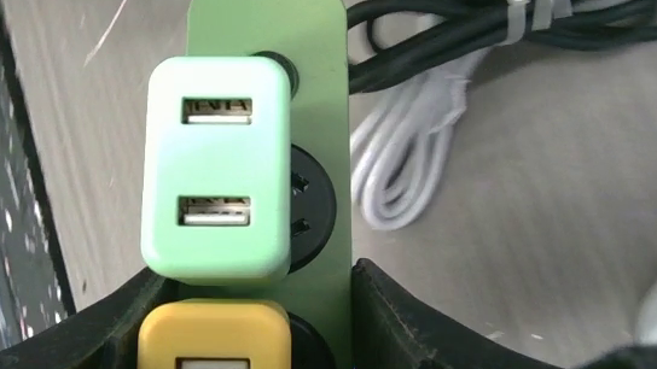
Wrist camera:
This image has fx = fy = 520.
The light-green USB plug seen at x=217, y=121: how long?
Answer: 4.3 cm
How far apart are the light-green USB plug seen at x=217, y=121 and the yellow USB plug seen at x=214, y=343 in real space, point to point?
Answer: 4.1 cm
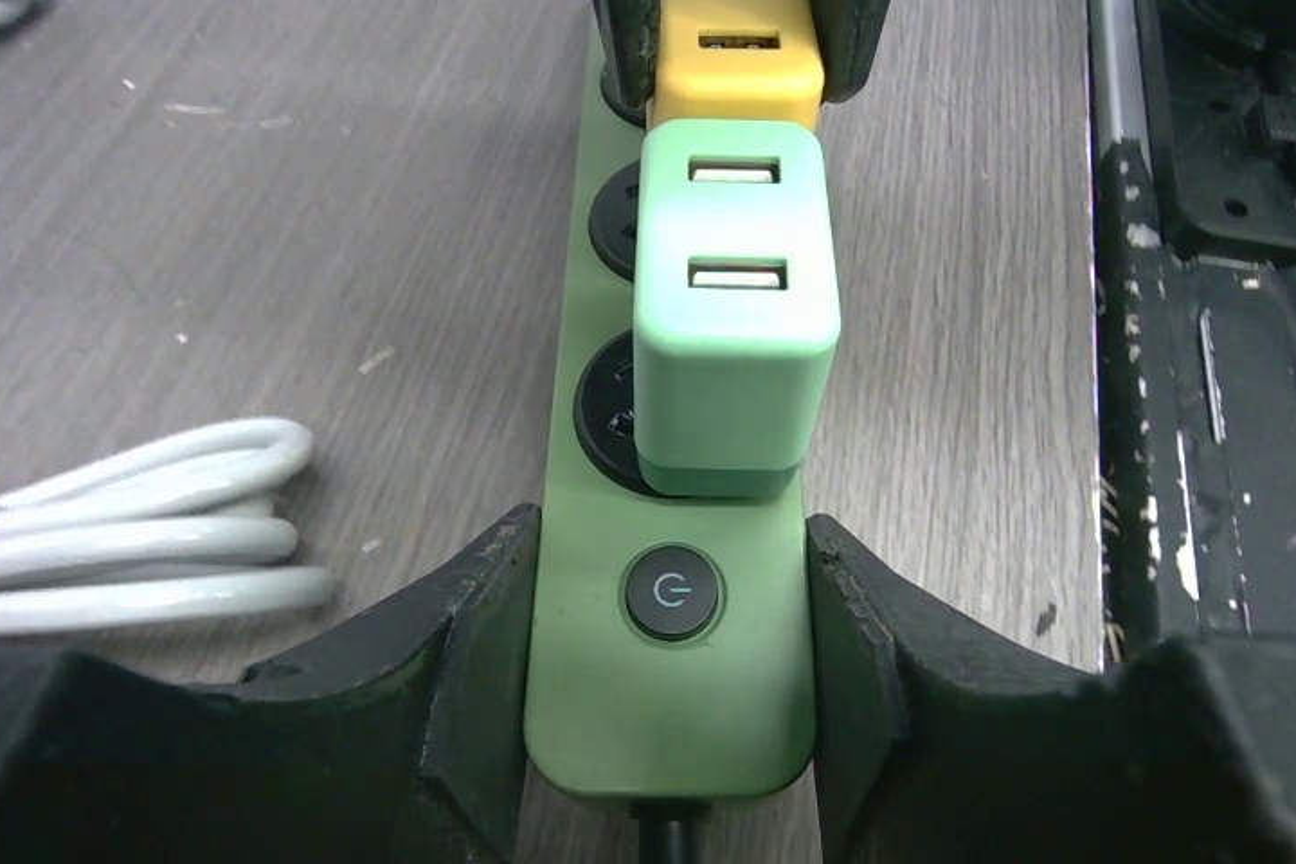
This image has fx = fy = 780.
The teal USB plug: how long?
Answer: 5.5 cm
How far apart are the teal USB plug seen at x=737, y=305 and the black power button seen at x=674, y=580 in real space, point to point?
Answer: 5.0 cm
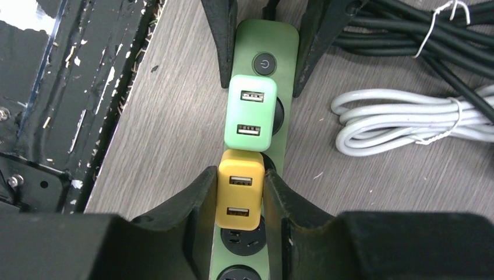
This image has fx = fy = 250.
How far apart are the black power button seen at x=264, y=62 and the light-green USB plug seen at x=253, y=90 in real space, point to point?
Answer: 5.3 cm
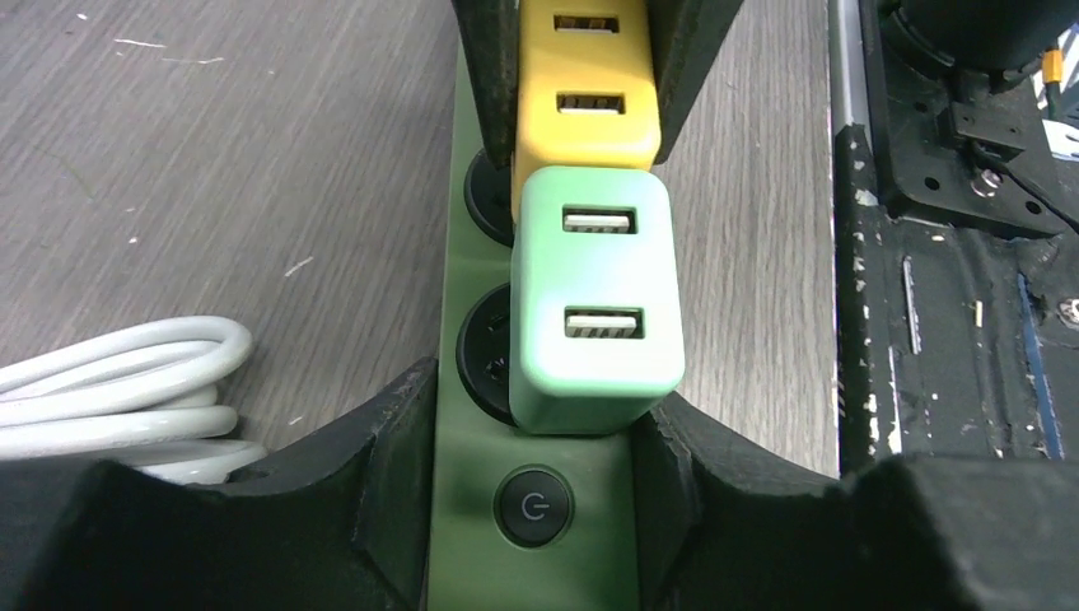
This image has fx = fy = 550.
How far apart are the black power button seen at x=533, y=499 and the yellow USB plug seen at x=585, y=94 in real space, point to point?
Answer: 8.1 cm
